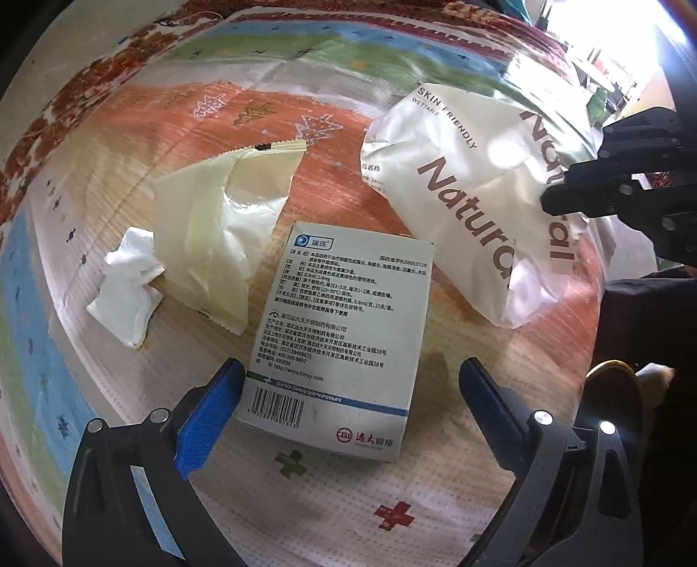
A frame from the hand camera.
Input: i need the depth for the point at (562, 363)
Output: Around 4.9 inches.
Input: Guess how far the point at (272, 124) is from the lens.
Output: Approximately 7.3 inches.
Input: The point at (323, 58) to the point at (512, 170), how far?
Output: Roughly 11.1 inches in a straight line.
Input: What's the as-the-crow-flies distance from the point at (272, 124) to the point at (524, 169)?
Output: Around 7.4 inches, point to point.
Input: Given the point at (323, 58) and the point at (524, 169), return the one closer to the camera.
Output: The point at (524, 169) is the nearer one.
